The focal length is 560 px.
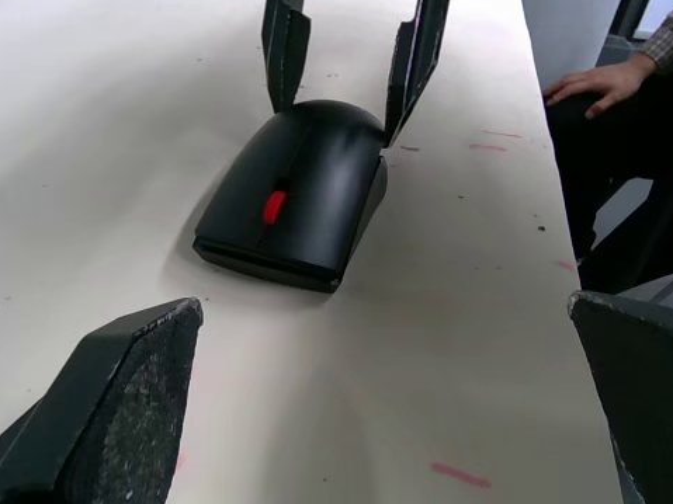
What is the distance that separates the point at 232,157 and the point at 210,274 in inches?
3.34

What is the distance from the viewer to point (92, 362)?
6.9cm

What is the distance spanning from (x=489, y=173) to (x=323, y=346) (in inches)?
5.73

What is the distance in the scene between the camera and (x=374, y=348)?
0.590 feet

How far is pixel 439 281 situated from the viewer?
0.209 meters

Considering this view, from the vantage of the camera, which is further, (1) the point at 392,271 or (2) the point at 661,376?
(1) the point at 392,271

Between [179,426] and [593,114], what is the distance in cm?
101.2

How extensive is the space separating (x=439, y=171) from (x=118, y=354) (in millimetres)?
224

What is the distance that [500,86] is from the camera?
0.372 meters

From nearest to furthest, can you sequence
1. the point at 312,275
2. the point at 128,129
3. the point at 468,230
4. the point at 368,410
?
the point at 368,410 → the point at 312,275 → the point at 468,230 → the point at 128,129

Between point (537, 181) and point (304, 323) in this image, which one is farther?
point (537, 181)

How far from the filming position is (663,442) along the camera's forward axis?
7.6cm

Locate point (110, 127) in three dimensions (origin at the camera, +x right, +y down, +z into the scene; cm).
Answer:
(-11.6, -6.4, 28.3)

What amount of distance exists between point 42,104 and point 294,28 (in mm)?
151

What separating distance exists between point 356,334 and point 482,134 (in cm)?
17.7

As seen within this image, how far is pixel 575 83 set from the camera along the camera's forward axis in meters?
0.966

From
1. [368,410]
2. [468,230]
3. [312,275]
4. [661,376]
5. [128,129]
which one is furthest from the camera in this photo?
[128,129]

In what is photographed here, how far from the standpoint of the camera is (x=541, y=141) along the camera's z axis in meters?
0.314

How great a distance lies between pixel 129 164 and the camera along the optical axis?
256mm

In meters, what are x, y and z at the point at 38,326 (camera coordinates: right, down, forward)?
(-0.095, 0.024, 0.176)

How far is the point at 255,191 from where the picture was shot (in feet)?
0.673

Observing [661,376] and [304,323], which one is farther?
[304,323]

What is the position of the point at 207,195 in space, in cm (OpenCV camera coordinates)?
(-5.6, -2.4, 24.2)
